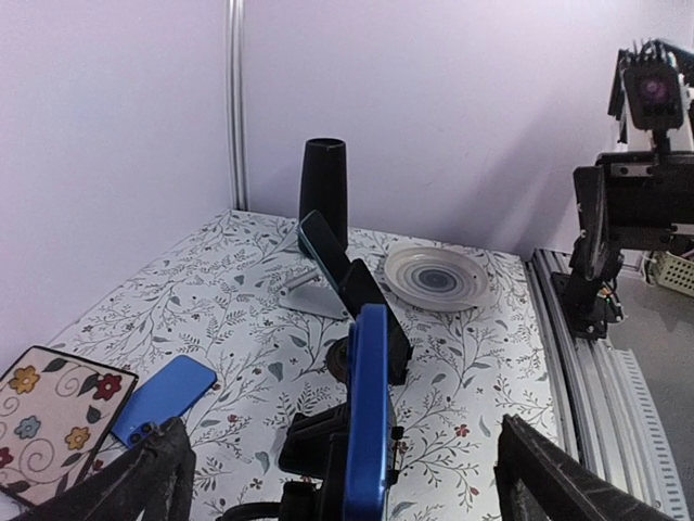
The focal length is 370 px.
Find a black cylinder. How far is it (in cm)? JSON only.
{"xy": [323, 174], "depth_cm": 61.8}
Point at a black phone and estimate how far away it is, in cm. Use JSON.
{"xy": [358, 288], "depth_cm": 40.2}
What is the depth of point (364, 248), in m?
0.742
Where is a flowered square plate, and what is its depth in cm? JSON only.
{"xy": [63, 401], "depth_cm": 34.0}
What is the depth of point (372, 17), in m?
0.648
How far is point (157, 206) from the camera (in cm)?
65.4
